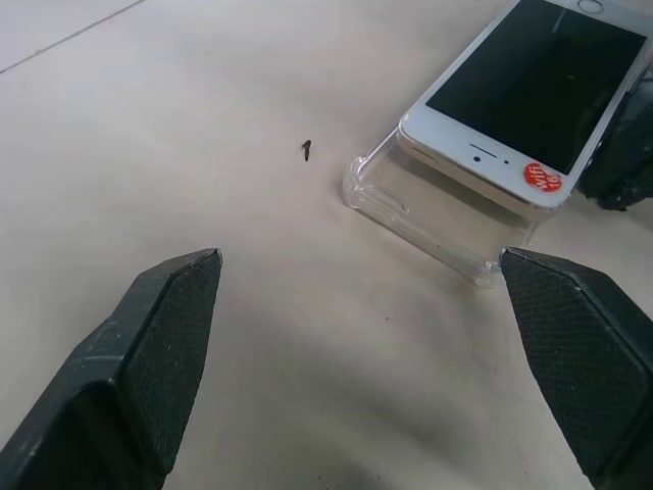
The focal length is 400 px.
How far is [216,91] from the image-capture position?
16.1 centimetres

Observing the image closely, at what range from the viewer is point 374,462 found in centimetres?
9.5

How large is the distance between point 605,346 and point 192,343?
0.072m

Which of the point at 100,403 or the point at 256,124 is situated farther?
the point at 256,124

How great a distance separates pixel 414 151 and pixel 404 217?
0.076 ft

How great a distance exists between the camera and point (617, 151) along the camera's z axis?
0.435ft

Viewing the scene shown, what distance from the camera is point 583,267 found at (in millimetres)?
76

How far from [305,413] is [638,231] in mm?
129

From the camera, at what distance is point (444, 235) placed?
5.09 inches

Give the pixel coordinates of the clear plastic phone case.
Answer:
[408, 209]

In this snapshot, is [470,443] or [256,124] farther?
[256,124]

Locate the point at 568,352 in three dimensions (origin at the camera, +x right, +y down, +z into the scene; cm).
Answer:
(4.4, 1.9, 7.2)

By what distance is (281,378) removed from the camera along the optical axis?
103 mm

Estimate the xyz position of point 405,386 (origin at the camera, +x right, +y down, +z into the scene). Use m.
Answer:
(0.021, 0.036, 0.105)

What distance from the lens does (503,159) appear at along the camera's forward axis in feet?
0.422

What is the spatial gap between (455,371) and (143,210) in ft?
0.346

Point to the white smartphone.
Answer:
[531,92]

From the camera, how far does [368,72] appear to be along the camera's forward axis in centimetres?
16.9

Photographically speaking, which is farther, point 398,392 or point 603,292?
point 398,392
